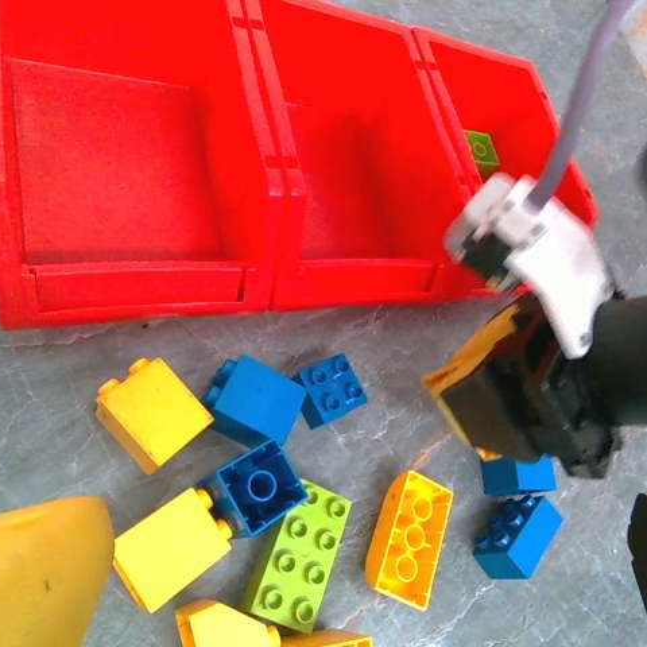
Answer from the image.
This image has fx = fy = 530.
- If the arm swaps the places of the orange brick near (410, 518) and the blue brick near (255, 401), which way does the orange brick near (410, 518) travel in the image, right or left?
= left
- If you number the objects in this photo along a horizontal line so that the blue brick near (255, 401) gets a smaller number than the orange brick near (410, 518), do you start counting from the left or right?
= left
